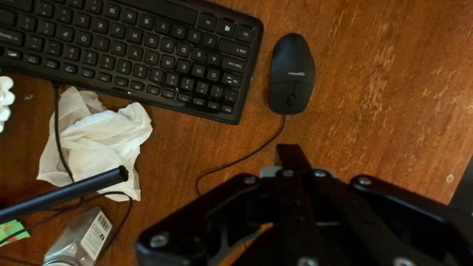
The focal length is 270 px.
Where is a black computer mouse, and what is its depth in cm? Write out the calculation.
Position in the image: (293, 65)
Endpoints: (290, 114), (295, 33)
Apparent span = √((295 - 290)² + (114 - 33)²) = 81 px
Actual span ≈ 10.5 cm
Depth = focal length · actual span / apparent span = 270 · 10.5 / 81 = 35.0 cm
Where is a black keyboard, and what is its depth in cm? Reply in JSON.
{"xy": [160, 53], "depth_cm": 32.6}
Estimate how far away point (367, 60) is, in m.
0.383
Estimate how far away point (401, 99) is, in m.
0.408
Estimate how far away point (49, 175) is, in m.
0.343
